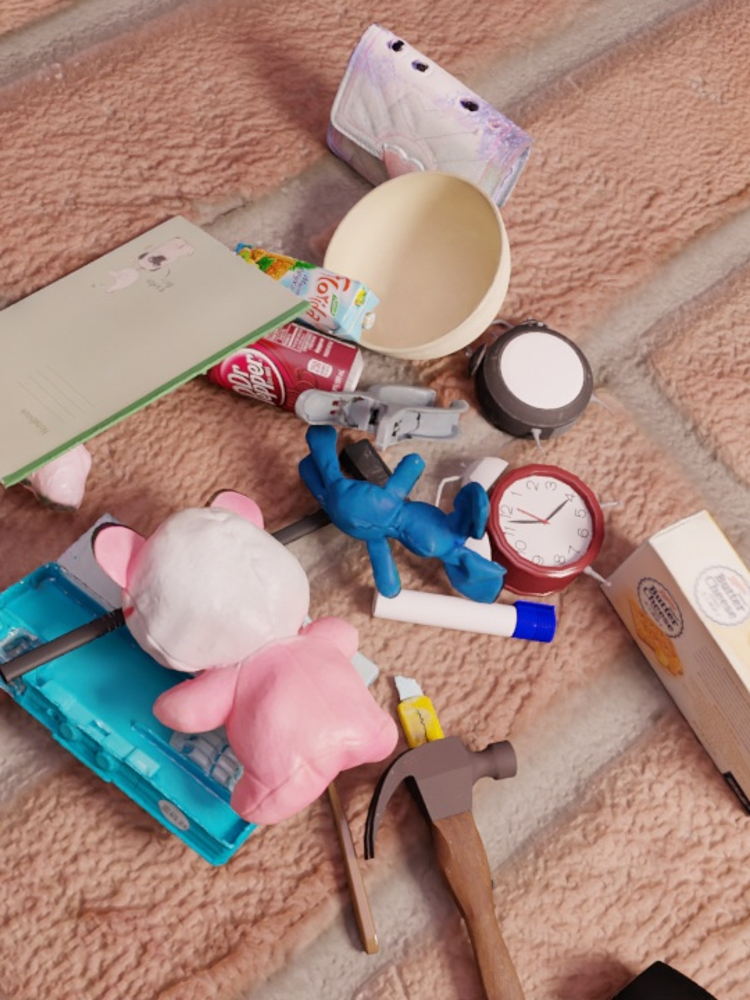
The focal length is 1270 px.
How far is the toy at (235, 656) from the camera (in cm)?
80.5
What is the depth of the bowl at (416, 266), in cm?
99.0
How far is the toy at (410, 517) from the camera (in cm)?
88.7
